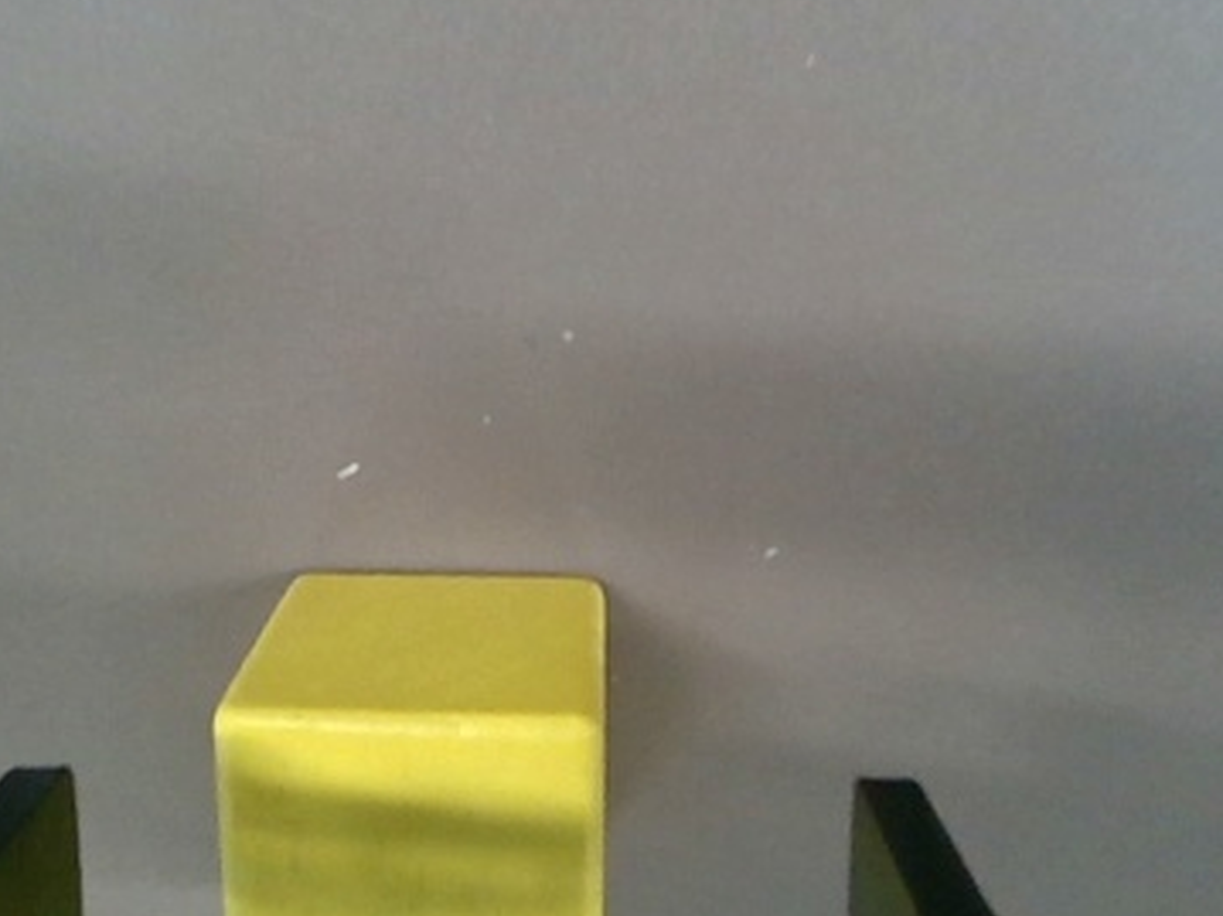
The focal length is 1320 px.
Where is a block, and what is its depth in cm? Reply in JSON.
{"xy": [410, 808], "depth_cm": 16.7}
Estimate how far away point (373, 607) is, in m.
0.202
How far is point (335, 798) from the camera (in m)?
0.167
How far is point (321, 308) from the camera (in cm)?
20.7
